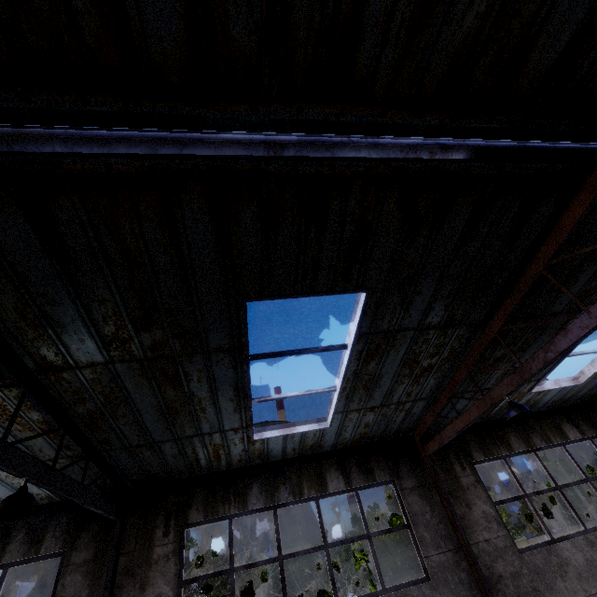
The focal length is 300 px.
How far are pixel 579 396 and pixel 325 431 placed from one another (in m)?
8.97

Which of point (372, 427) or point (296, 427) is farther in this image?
point (372, 427)

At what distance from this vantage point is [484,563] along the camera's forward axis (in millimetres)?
7137

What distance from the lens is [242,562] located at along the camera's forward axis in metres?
74.3

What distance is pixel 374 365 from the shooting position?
614 centimetres

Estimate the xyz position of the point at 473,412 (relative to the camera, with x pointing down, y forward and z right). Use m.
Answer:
(2.53, 6.60, 3.87)

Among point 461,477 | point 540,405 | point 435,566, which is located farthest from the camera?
point 540,405

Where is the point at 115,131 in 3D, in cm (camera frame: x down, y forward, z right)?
(-152, 270, -166)

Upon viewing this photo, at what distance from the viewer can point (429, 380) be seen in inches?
277

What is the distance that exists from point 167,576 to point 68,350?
577cm

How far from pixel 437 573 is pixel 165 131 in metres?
10.0

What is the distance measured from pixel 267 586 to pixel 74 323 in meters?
28.1

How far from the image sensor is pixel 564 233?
4496mm

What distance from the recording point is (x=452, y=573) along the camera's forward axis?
274 inches

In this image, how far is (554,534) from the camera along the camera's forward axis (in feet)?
95.5

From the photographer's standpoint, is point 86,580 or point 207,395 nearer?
point 207,395

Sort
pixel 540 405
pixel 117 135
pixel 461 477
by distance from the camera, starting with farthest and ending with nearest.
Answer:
1. pixel 540 405
2. pixel 461 477
3. pixel 117 135

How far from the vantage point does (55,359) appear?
4.32m

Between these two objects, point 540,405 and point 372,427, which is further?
point 540,405

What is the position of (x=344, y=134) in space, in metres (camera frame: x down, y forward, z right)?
(-1.71, 3.12, 0.48)

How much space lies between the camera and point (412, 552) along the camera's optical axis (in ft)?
73.9

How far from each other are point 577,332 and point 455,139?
3.47m

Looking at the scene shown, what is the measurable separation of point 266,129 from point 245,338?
2998 millimetres
